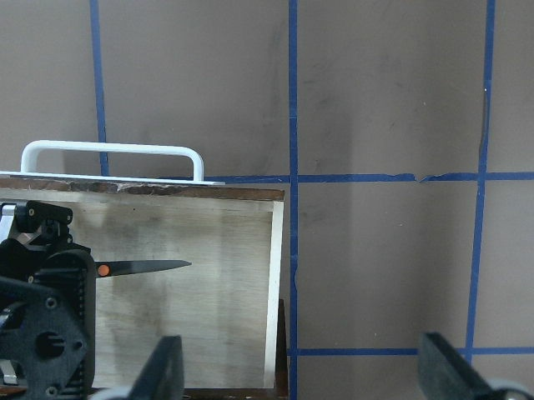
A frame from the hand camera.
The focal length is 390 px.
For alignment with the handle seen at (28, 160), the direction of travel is left.
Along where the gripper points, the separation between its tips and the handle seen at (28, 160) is 193mm.
